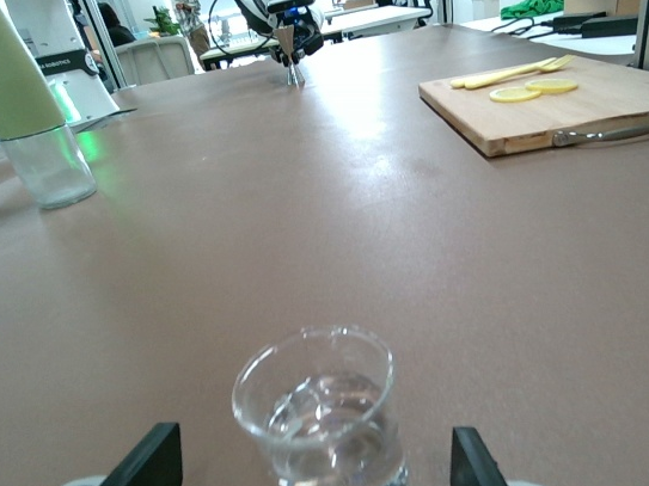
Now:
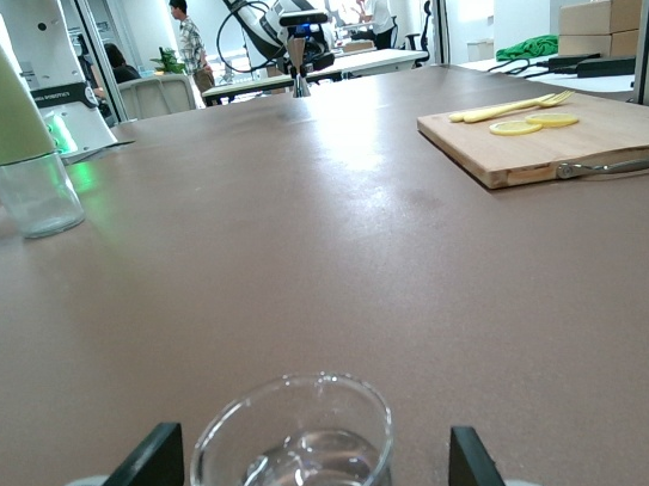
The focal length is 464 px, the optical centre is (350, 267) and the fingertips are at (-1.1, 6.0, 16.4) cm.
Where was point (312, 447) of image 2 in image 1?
[328, 388]
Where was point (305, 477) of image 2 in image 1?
[322, 413]
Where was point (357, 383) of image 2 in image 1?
[365, 335]
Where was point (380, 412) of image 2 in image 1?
[384, 358]
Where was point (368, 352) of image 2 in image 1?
[372, 312]
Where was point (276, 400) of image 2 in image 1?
[297, 349]
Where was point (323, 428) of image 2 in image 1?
[337, 373]
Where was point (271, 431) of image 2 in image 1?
[295, 374]
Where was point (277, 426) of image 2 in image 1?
[299, 371]
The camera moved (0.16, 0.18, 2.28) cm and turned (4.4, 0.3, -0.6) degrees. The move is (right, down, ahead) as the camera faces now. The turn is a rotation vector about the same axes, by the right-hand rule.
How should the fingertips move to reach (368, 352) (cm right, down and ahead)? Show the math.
Same point in image 1: (372, 312)
Lens distortion: small
Without the rotation = (372, 312) rotated by (-4.4, -0.3, 0.6) degrees = (369, 349)
Shift in y = 349 - 352 = -3 px, too small to triangulate
Depth ≈ 23.1 cm
Right of the camera = (x - centre x) × depth / focal length = (368 - 350) × 23.1 / 464 = 0.9 cm
Down from the camera = (y - centre y) × depth / focal length = (352 - 267) × 23.1 / 464 = 4.2 cm
From the fingertips = (right, down, depth) - fingertips = (0.9, 4.2, 23.1) - (-1.1, 6.0, 16.4) = (2.0, -1.8, 6.7) cm
Between the fingers? no
